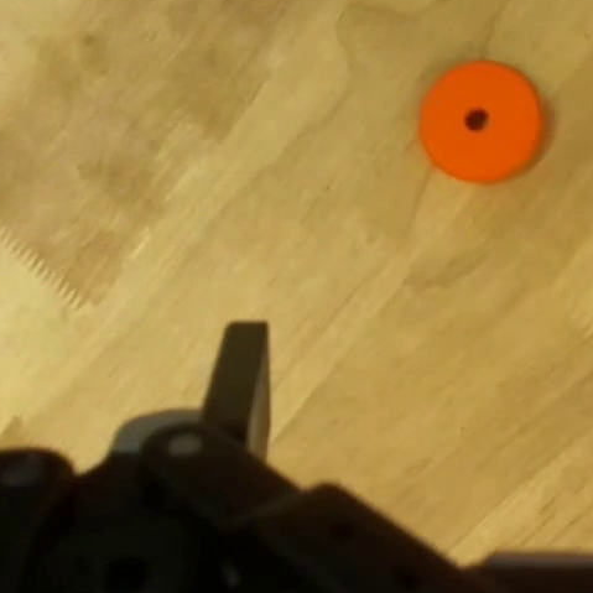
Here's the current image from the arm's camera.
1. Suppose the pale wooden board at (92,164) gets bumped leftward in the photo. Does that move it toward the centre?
no
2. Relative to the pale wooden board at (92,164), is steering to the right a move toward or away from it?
away from
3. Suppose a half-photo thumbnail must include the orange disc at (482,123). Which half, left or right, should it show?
right
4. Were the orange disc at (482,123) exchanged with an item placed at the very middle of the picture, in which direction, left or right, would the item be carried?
right
